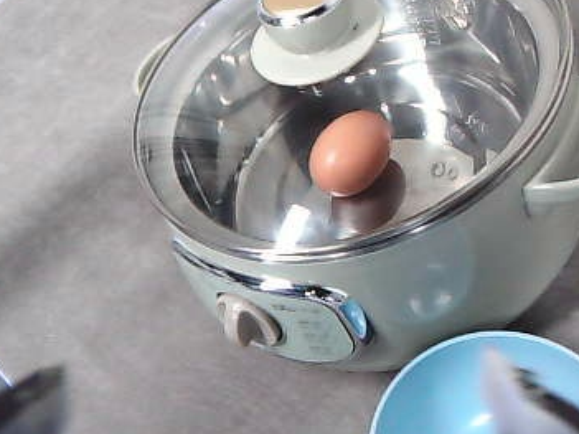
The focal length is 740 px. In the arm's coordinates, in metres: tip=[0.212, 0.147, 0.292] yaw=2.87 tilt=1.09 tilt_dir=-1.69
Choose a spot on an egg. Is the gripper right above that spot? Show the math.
Egg: pixel (352, 149)
Spot straight below the gripper: below the picture
Offset right in the picture ≈ -0.010 m
Offset up in the picture ≈ 0.254 m
Picture right, in the arm's axes = (cos(yaw), sin(yaw)) = (cos(2.87), sin(2.87)) = (-0.963, 0.268)
Picture up, in the arm's axes = (-sin(yaw), cos(yaw)) = (-0.268, -0.963)
Move = offset right × picture right + offset up × picture up = -0.010 × (-0.963, 0.268) + 0.254 × (-0.268, -0.963) = (-0.058, -0.247) m
New position = tip + move = (0.212, 0.147) + (-0.058, -0.247) = (0.154, -0.100) m
Distance to move = √((-0.058)² + (-0.247)²) = 0.254 m
Lined up (within 0.02 m)? 0.254 ≥ 0.02, so no
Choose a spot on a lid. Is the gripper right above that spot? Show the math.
Lid: pixel (451, 43)
Spot straight below the gripper: below the picture
Offset right in the picture ≈ 0.056 m
Offset up in the picture ≈ 0.313 m
Picture right, in the arm's axes = (cos(yaw), sin(yaw)) = (cos(2.87), sin(2.87)) = (-0.963, 0.268)
Picture up, in the arm's axes = (-sin(yaw), cos(yaw)) = (-0.268, -0.963)
Move = offset right × picture right + offset up × picture up = 0.056 × (-0.963, 0.268) + 0.313 × (-0.268, -0.963) = (-0.138, -0.286) m
New position = tip + move = (0.212, 0.147) + (-0.138, -0.286) = (0.074, -0.139) m
Distance to move = √((-0.138)² + (-0.286)²) = 0.318 m
Lined up (within 0.02 m)? 0.318 ≥ 0.02, so no
